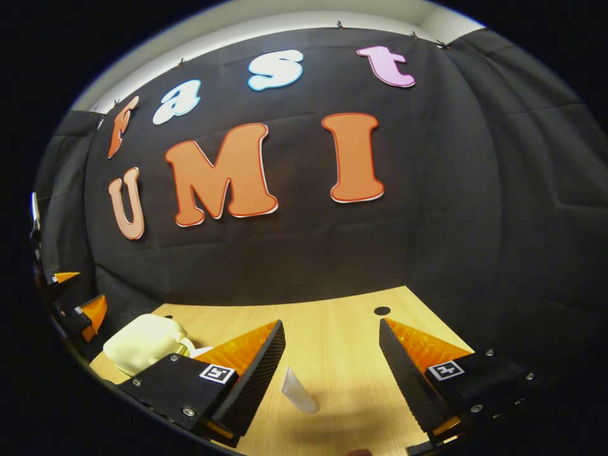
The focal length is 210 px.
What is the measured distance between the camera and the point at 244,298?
695mm

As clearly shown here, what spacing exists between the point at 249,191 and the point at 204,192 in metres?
0.147

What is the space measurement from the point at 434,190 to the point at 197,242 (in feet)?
2.728

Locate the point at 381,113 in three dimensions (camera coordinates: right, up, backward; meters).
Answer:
(0.232, 0.418, -0.514)

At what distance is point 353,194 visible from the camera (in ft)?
1.912

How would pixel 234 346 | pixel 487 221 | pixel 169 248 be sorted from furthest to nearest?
pixel 169 248 > pixel 487 221 > pixel 234 346

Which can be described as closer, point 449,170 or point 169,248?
point 449,170

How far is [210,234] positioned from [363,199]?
1.636 ft

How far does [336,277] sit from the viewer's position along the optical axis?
2.184ft

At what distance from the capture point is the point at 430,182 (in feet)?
1.920

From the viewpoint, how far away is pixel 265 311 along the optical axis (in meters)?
0.672

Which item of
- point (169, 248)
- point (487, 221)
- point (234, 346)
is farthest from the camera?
point (169, 248)

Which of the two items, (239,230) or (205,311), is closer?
(239,230)

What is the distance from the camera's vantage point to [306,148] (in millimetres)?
543

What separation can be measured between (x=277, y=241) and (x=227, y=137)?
1.300ft

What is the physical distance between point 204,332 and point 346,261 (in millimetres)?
569

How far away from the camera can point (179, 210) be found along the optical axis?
0.584 metres

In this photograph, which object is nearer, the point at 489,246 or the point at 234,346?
the point at 234,346

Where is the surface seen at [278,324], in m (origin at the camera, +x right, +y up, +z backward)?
(-0.021, -0.082, -0.137)

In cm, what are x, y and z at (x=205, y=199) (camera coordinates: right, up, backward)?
(-30.7, 10.2, -57.3)

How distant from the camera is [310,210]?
0.594 m

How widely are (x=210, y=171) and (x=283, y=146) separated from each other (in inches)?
9.20

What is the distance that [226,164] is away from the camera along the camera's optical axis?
21.45 inches
